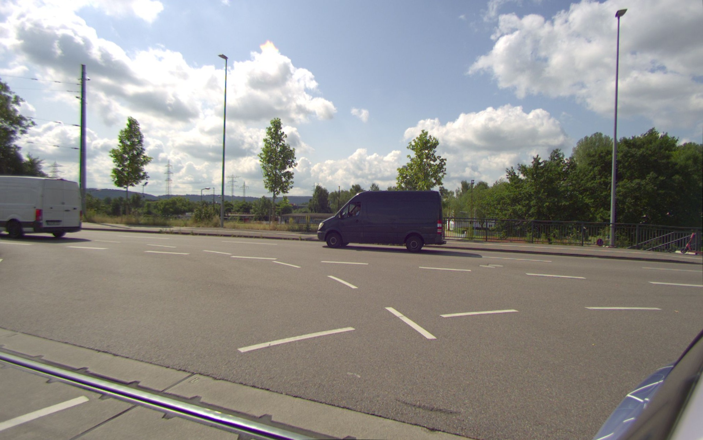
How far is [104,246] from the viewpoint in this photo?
13458 mm

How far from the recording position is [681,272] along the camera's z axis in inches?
460

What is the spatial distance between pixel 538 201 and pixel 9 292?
1800 inches

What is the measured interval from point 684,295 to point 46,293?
40.1 ft

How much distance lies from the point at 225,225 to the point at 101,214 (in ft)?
50.6

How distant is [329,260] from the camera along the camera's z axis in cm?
1149

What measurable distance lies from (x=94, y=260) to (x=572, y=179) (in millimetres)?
46926

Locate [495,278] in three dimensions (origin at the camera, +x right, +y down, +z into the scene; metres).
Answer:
(3.67, 1.50, 8.99)

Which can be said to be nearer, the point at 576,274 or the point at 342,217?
the point at 576,274

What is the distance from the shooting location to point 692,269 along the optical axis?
1244 cm

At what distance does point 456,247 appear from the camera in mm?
18339

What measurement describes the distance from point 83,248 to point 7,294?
25.2 ft

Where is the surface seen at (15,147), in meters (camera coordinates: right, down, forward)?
(-34.96, -6.95, 38.40)

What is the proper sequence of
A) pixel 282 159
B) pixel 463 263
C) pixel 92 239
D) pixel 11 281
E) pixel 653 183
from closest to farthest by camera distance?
1. pixel 11 281
2. pixel 463 263
3. pixel 92 239
4. pixel 282 159
5. pixel 653 183

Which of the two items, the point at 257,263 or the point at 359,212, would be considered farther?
the point at 359,212

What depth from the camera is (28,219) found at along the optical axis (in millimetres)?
14819

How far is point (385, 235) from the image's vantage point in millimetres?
15978

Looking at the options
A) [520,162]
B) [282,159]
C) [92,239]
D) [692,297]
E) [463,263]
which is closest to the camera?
[692,297]

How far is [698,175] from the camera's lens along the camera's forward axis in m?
40.9

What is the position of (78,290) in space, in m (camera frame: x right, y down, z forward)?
(-4.67, 1.25, 6.33)

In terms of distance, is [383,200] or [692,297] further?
[383,200]

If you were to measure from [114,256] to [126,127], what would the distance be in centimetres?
2272

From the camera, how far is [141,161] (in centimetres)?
2974
